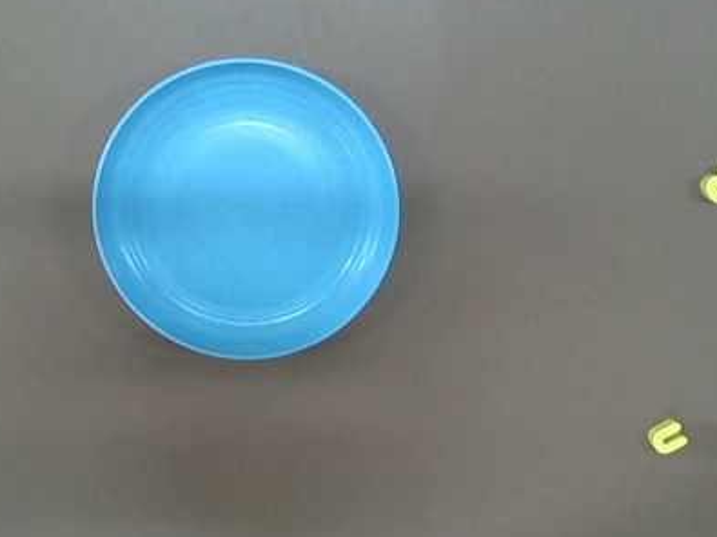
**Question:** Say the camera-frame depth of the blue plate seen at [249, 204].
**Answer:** 18.5 in.

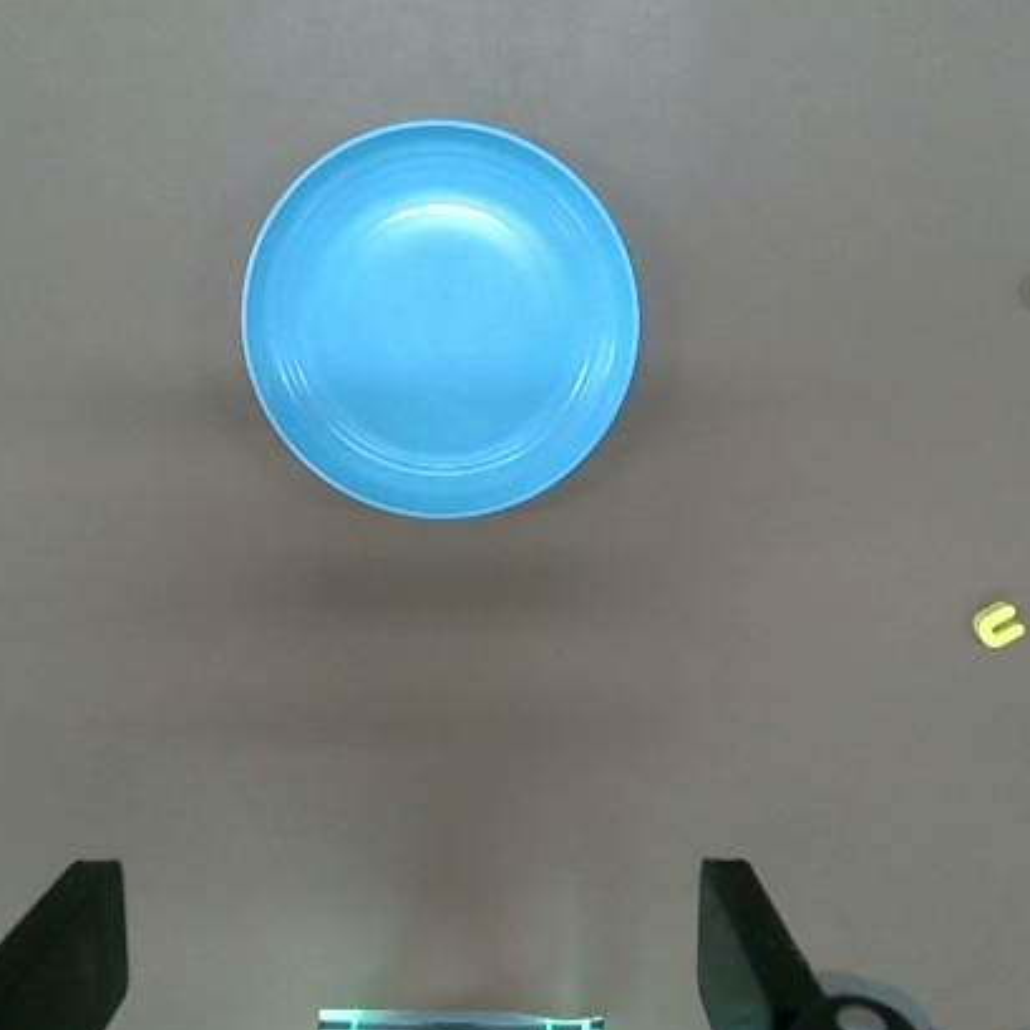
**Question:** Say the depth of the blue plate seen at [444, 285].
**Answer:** 19.6 in.

